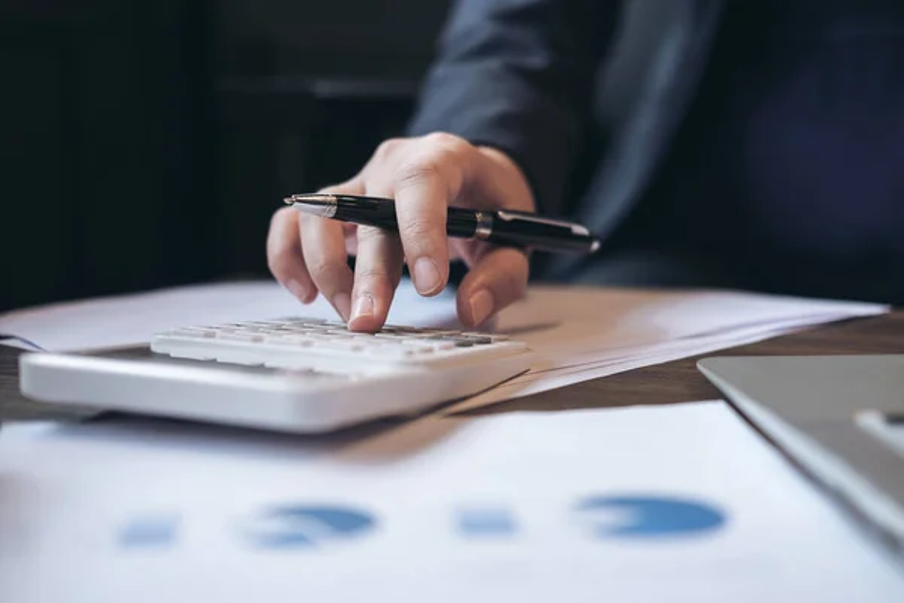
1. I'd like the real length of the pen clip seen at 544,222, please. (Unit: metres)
0.046 m
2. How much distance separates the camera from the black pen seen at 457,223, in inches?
24.4 in
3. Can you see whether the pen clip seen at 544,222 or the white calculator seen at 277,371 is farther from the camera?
the pen clip
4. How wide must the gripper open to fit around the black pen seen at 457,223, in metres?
0.012 m
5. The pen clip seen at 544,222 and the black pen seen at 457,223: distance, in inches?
2.6 in
